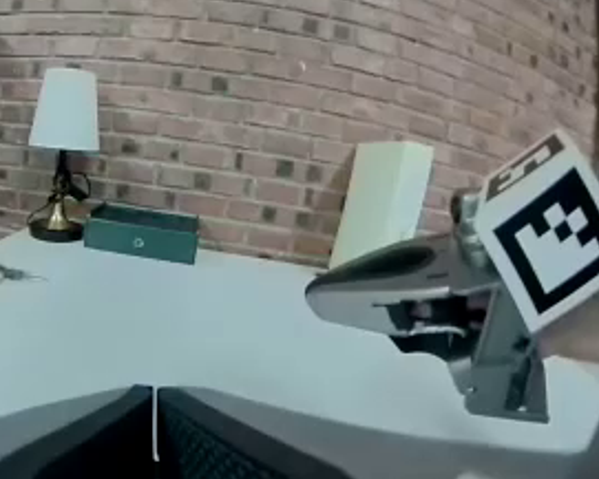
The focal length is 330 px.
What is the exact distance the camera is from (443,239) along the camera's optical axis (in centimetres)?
24.9

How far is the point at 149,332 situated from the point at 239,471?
39.1 centimetres

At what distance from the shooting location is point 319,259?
91.9 cm

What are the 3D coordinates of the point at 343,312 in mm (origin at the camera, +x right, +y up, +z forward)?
(31, -49, 236)

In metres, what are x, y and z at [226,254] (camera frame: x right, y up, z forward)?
(-0.174, -0.039, 0.811)

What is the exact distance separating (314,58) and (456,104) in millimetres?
423

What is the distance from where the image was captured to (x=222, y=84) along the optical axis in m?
0.73

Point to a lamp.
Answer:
(67, 148)

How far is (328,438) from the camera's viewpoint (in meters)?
0.08

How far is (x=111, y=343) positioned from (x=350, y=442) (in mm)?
375

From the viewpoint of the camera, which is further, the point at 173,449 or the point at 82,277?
the point at 82,277

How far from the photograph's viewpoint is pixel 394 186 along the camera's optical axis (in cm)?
66.3

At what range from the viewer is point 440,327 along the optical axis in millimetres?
213

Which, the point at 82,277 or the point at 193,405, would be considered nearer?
the point at 193,405

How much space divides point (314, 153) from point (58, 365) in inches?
28.52

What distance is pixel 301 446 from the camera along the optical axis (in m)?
0.07

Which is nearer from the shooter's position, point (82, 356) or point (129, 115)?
point (82, 356)

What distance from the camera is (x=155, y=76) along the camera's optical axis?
68.2cm
